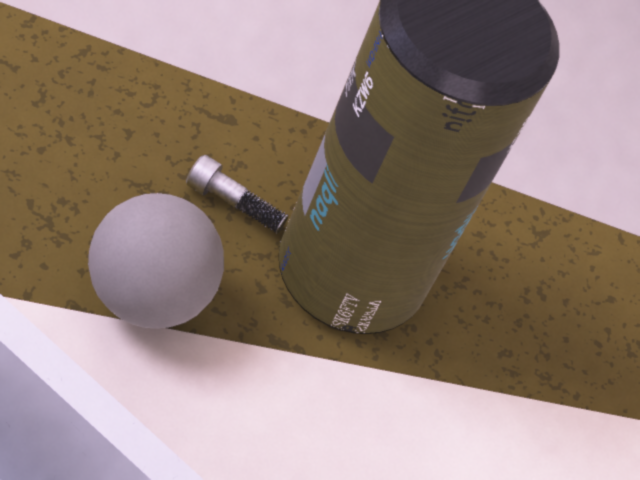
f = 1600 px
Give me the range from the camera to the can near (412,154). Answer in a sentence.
Along the camera's viewing axis, the can near (412,154) is 45.5 cm out.
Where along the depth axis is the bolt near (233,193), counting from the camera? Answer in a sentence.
From the viewpoint of this photo, the bolt near (233,193) is 54.7 cm away.
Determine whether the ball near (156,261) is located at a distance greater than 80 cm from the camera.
no
